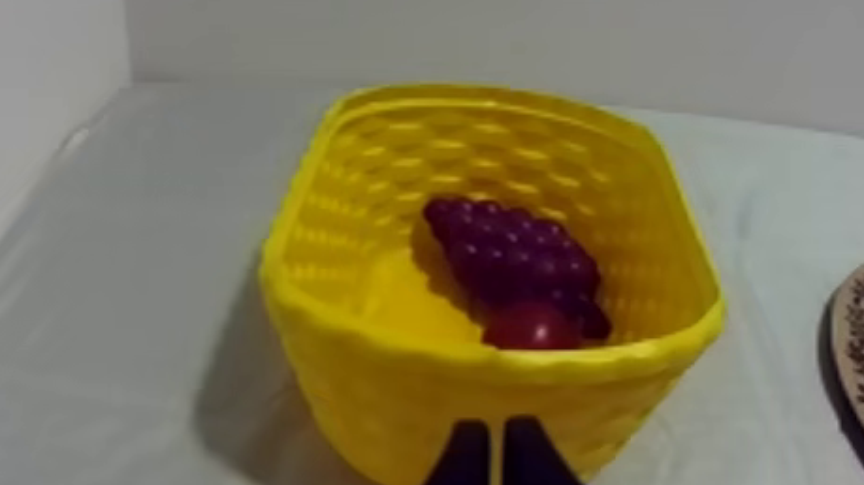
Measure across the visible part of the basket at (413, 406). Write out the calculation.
True size ≈ 18.2 cm
Edges: (265, 301), (710, 264)
Size in the image = √((710 - 265)² + (301 - 264)²) = 447 px
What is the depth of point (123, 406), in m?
0.361
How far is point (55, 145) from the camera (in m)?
0.567
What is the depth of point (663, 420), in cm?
38.2
